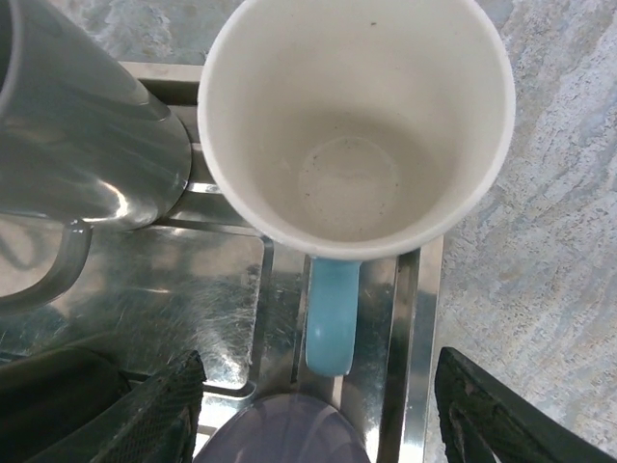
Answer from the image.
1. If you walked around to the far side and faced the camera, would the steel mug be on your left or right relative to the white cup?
Right
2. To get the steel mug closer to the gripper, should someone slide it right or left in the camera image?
Right
